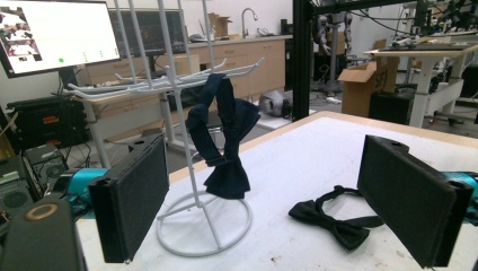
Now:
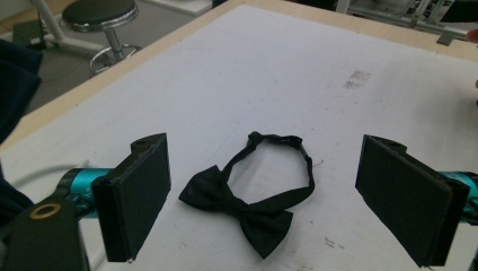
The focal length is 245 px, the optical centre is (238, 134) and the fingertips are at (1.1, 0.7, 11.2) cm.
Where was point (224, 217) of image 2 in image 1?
[319, 228]
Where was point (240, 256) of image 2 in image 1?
[332, 250]
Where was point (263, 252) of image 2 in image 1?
[348, 246]
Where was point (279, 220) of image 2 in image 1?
[358, 231]
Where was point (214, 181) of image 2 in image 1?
[312, 206]
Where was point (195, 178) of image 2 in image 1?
[298, 204]
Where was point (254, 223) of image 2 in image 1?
[341, 229]
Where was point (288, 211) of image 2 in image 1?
[365, 228]
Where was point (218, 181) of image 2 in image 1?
[314, 205]
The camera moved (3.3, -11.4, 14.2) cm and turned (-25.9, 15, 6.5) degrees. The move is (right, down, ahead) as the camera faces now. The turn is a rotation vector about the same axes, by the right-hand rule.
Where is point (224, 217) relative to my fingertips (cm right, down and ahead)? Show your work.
Same point in image 1: (319, 228)
Lens distortion: small
With the camera's turn undone = (319, 228) rotated by (25.9, -15, -6.5) degrees = (252, 106)
Disparity in y = 106 - 217 = -111 px
Pixels from centre = 106 - 134 = -28 px
Depth = (focal length · move down - pixels from centre · move ahead) / disparity = (245 · (-11.4) - (-28) · 14.2) / (-111) = (-2793 - (-397.6)) / (-111) = -2395.4 / (-111) = 21.6 cm
Right of the camera = (x - centre x) · depth / focal length = (224 - 238) · 21.6 / 245 = -1.2 cm
Down from the camera = (y - centre y) · depth / focal length = (217 - 134) · 21.6 / 245 = 7.3 cm
From the fingertips = (right, down, depth) - fingertips = (-1.2, 7.3, 21.6) - (1.1, 0.7, 11.2) = (-2.3, 6.6, 10.4) cm
Between the fingers? no
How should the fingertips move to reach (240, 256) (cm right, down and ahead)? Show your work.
Same point in image 1: (332, 250)
Lens distortion: small
With the camera's turn undone = (332, 250) rotated by (25.9, -15, -6.5) degrees = (263, 122)
Disparity in y = 122 - 256 = -134 px
Pixels from centre = 122 - 134 = -12 px
Depth = (focal length · move down - pixels from centre · move ahead) / disparity = (245 · (-11.4) - (-12) · 14.2) / (-134) = (-2793 - (-170.4)) / (-134) = -2622.6 / (-134) = 19.6 cm
Right of the camera = (x - centre x) · depth / focal length = (240 - 238) · 19.6 / 245 = 0.2 cm
Down from the camera = (y - centre y) · depth / focal length = (256 - 134) · 19.6 / 245 = 9.8 cm
From the fingertips = (right, down, depth) - fingertips = (0.2, 9.8, 19.6) - (1.1, 0.7, 11.2) = (-0.9, 9.1, 8.4) cm
Between the fingers? no
